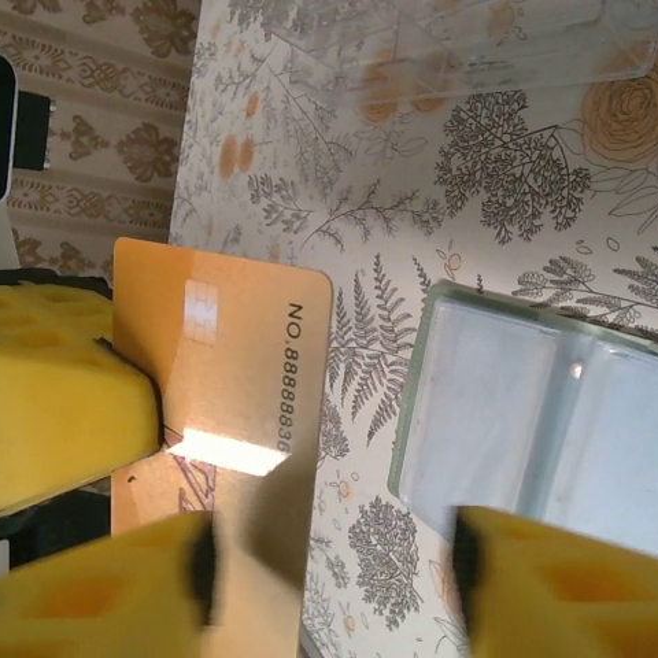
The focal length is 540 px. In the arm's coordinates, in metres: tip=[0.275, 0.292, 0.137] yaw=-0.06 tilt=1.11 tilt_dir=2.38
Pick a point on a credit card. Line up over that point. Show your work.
Credit card: pixel (222, 363)
Going straight down, the gripper lands at: (335, 532)
Offset right in the image ≈ -0.007 m
Offset up in the image ≈ 0.030 m
Image right, in the arm's axes = (cos(yaw), sin(yaw)) = (cos(-0.06), sin(-0.06)) = (0.998, -0.060)
Image up, in the arm's axes = (-sin(yaw), cos(yaw)) = (0.060, 0.998)
Move = offset right * image right + offset up * image up = -0.007 * (0.998, -0.060) + 0.030 * (0.060, 0.998) = (-0.005, 0.030) m
Target = tip + move = (0.275, 0.292) + (-0.005, 0.030) = (0.270, 0.322) m
Distance to move = sqrt((-0.005)^2 + 0.030^2) = 0.030 m
Already lined up (within 0.02 m)? 0.030 >= 0.02, so no
